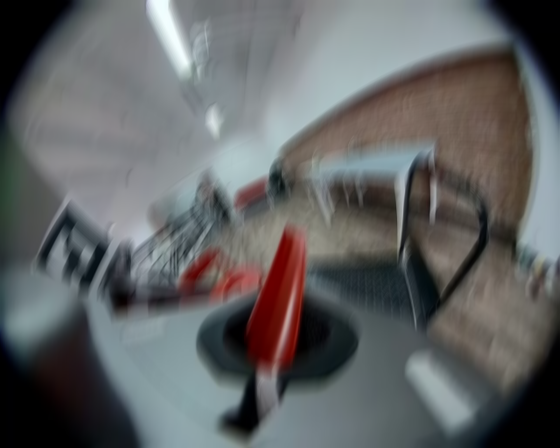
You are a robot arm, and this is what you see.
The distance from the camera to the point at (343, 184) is 7.4 ft.
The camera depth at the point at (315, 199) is 9.2 ft.
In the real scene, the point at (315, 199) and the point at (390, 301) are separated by 8.0 ft, point to point.
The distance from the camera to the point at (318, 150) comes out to 8.0 ft.
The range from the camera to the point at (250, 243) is 7.7 ft.
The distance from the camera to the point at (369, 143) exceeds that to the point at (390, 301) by 2.7 ft.
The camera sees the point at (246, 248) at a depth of 7.3 ft.
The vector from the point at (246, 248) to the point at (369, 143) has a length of 8.0 ft.
